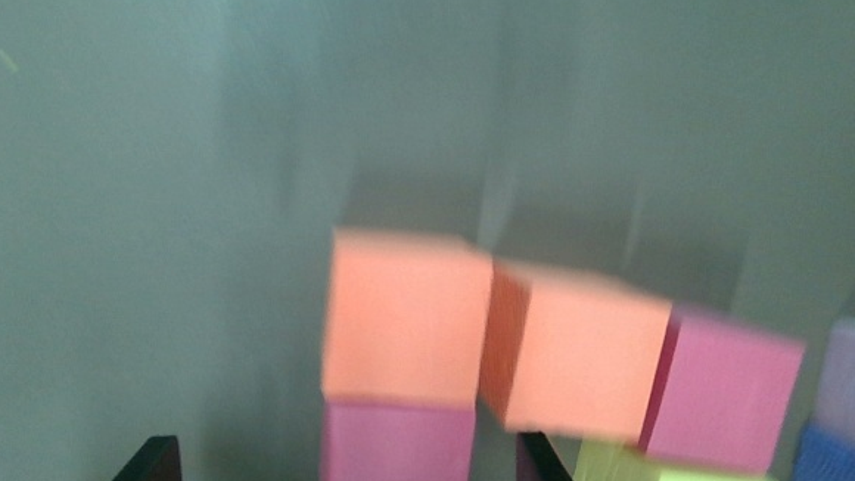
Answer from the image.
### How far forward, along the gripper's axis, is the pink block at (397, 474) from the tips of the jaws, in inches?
2 in from the fingertips.

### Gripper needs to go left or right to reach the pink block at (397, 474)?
Right, I think.

